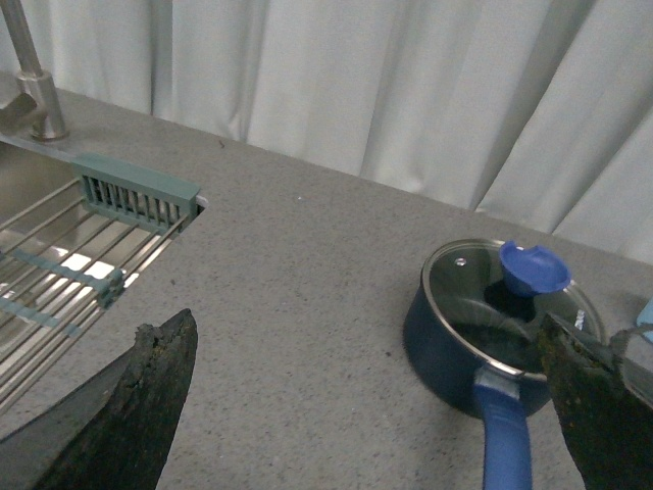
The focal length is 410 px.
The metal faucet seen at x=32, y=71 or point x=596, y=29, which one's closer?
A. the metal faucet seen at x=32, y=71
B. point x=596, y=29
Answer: B.
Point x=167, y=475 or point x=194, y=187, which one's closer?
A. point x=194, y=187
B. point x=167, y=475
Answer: B.
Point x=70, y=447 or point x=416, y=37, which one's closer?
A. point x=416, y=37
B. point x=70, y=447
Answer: B.
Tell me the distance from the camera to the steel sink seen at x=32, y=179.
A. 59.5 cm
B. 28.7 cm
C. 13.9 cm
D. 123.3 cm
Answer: A.
